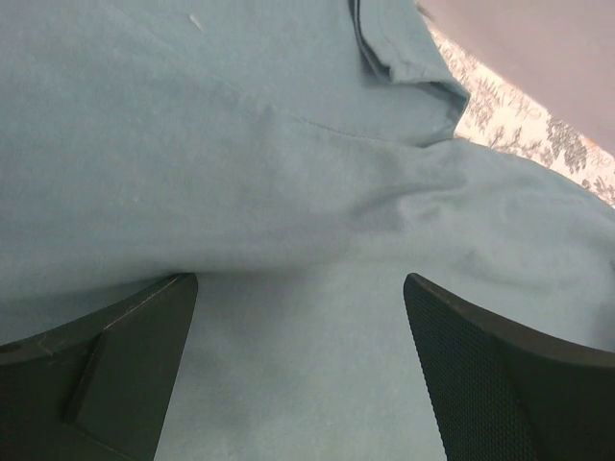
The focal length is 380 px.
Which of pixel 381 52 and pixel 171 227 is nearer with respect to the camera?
pixel 171 227

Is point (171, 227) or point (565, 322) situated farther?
point (565, 322)

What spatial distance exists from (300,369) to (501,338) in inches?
4.67

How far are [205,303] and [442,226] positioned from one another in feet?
0.48

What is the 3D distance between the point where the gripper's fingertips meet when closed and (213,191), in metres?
0.05

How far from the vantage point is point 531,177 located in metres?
0.29

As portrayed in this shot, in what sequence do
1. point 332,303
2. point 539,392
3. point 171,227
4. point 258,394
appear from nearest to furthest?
1. point 539,392
2. point 171,227
3. point 258,394
4. point 332,303

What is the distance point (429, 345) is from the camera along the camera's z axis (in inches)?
4.66

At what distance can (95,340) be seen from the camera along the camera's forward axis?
3.14 inches

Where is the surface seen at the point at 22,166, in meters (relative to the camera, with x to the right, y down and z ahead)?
(-0.091, -0.022, 0.122)

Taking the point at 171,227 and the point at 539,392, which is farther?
the point at 171,227

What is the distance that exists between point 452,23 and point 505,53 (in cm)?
5.5

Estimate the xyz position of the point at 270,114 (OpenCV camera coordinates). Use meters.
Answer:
(-0.013, -0.054, 0.169)

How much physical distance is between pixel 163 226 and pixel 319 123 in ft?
0.30

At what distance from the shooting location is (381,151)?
205 millimetres

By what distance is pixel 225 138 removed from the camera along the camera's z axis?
0.16 metres

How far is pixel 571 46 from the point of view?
0.885ft

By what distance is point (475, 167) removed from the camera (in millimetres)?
245

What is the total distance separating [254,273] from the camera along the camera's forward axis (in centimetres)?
16.8

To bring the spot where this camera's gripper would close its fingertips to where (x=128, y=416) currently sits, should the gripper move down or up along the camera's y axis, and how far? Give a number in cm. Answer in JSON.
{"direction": "down", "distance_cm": 2.8}

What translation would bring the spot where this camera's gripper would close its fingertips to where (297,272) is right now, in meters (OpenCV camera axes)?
(0.000, 0.000, 0.030)

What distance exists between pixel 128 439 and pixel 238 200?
95 mm

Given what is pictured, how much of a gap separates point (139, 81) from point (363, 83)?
0.385ft

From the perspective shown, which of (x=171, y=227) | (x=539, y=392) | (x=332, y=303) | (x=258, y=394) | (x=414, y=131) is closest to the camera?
(x=539, y=392)

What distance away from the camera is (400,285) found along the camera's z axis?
0.22 m

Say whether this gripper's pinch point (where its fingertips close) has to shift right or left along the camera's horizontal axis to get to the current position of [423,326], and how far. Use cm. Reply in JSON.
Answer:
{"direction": "right", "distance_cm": 4.2}

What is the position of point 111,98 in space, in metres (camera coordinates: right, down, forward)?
(-0.069, -0.050, 0.137)
